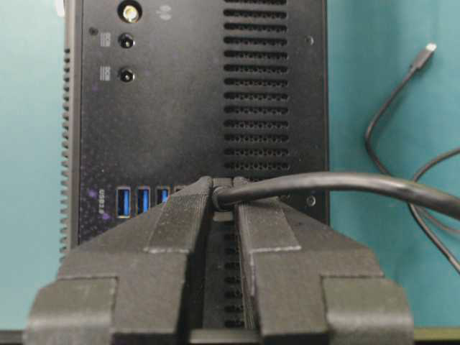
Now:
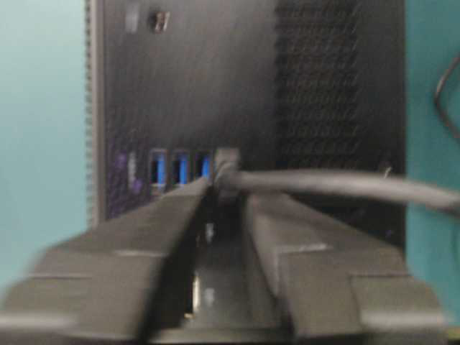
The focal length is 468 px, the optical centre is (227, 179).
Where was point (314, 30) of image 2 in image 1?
[256, 86]
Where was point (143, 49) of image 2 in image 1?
[114, 97]
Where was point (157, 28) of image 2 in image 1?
[126, 78]
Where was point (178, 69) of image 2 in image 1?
[144, 114]
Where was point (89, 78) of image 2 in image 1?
[66, 120]
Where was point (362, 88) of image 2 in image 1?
[295, 134]
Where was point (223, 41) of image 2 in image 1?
[182, 92]
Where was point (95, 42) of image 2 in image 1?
[73, 89]
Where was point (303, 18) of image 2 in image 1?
[247, 76]
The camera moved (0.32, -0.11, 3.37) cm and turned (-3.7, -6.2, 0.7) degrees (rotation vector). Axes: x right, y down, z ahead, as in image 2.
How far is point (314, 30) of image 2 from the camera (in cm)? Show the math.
In image 1: (256, 86)
Lens distortion: small
Corrected for the turn = (256, 86) rotated by (3.7, 6.2, -0.7) degrees = (307, 52)
Disparity in y = 52 - 30 = 22 px
Pixels from centre = 52 - 179 = -127 px
Depth = (focal length * move down - pixels from centre * move ahead) / disparity = (468 * (-0.11) - (-127) * 3.37) / 22 = (-51.48 - (-427.99)) / 22 = 376.51 / 22 = 17.1 cm
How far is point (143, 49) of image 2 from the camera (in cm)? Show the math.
In image 1: (114, 97)
Lens distortion: small
Corrected for the turn = (114, 97) rotated by (3.7, 6.2, -0.7) degrees = (164, 68)
Disparity in x = 164 - 143 = 21 px
Pixels from centre = 164 - 227 = -63 px
Depth = (focal length * move right - pixels from centre * move ahead) / disparity = (468 * 0.32 - (-63) * 3.37) / 21 = (149.76 - (-212.31)) / 21 = 362.07 / 21 = 17.2 cm
